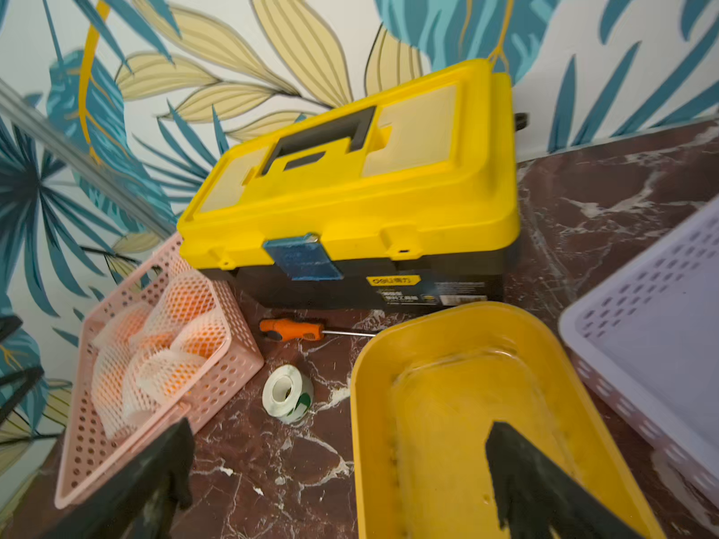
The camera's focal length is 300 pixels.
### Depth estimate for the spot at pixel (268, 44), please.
39.0 cm.

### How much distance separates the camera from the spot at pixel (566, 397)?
22.8 cm.

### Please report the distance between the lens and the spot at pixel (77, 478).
33.9 cm.

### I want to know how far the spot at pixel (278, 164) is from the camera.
31.5 cm.

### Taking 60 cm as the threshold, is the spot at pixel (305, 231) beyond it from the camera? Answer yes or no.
No.

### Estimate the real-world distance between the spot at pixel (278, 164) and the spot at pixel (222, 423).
31.3 cm.

